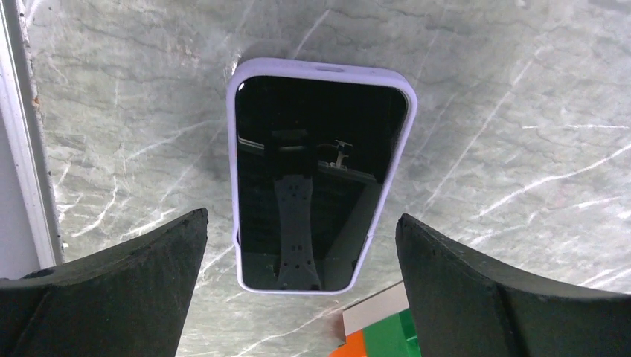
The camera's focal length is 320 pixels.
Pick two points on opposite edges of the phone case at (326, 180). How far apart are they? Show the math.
True span ≈ 7.6 cm
Edge pixels: (230, 171), (389, 187)
Apparent span = √((389 - 230)² + (187 - 171)²) = 160 px
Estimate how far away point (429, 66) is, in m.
0.131
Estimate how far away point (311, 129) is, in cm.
13.5
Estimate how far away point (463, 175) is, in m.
0.168
